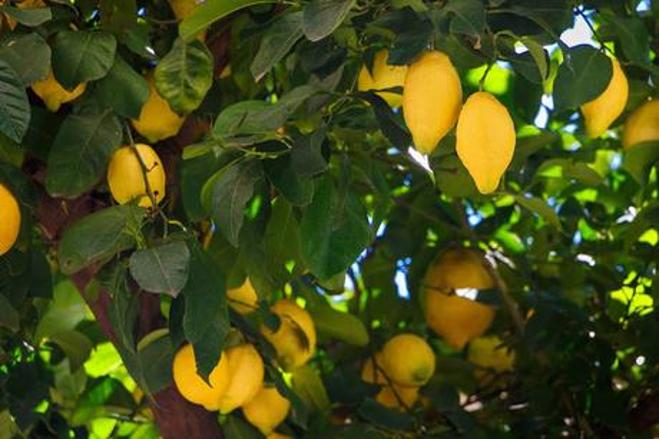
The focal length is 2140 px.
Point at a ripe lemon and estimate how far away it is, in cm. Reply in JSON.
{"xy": [431, 99], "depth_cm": 190.1}
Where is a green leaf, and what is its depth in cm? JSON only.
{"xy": [205, 310], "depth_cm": 202.8}
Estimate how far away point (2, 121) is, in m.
1.92
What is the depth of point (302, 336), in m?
2.42
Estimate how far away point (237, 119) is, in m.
2.02
